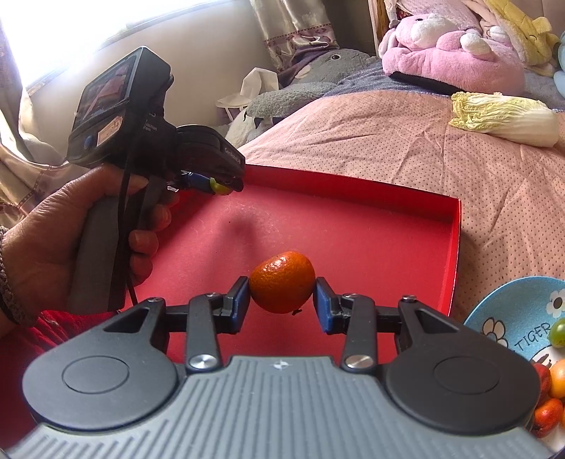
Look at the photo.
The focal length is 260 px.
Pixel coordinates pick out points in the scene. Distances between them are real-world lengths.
Distance (the point at (351, 87), the point at (254, 95)) ... 666 millimeters.
distance from camera to the point at (465, 351) ... 51 millimeters.
the point at (483, 309) depth value ... 147 millimeters.
the point at (333, 318) depth from viewpoint ... 93 millimeters.
the point at (351, 87) distance from lens ... 584 millimeters.
